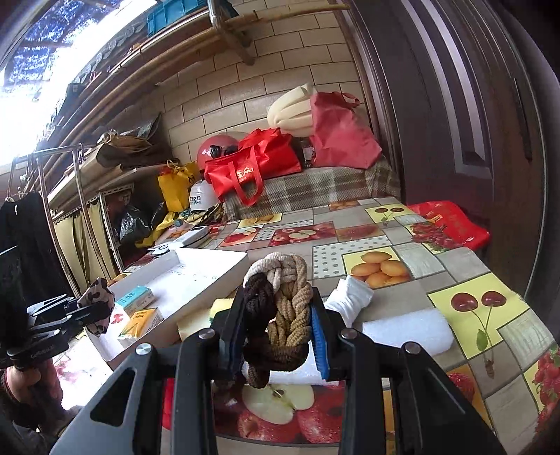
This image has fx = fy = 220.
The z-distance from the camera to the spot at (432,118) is twenty-three inches.
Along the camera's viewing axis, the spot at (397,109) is twenty-four inches out.
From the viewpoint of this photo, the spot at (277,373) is seven inches away.
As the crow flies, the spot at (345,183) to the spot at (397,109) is fifteen inches.
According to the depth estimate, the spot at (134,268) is twenty-one inches from the camera.
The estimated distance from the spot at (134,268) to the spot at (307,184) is twenty-seven inches.
